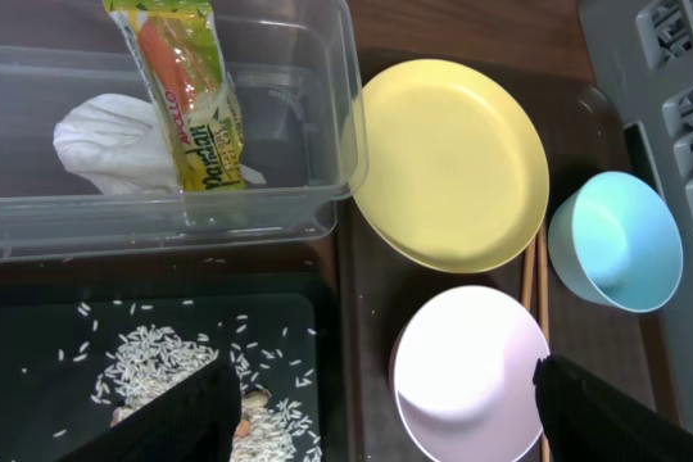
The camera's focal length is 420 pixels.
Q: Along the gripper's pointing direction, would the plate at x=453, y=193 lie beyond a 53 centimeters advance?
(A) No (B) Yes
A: (A) No
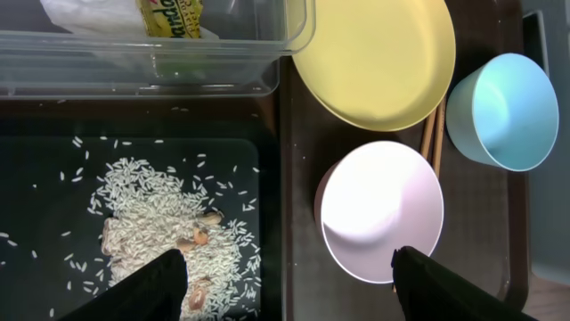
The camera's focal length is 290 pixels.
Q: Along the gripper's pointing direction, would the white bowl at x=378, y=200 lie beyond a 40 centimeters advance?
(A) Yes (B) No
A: (B) No
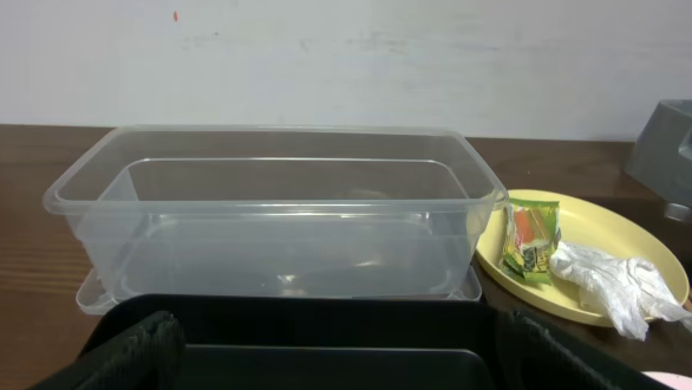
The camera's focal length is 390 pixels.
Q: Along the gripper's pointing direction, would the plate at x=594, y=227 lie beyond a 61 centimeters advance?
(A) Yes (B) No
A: (B) No
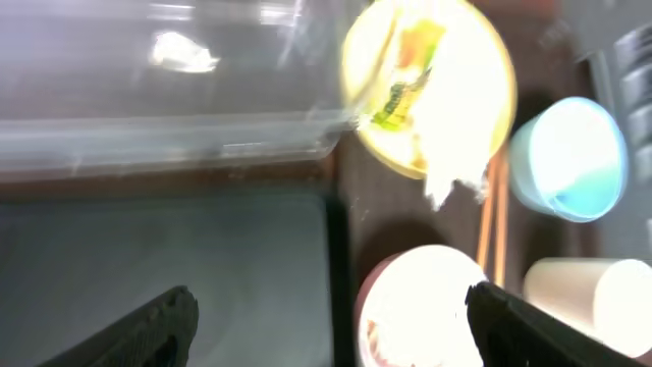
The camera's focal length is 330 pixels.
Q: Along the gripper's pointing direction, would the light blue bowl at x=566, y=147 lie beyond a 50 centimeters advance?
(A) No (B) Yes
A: (A) No
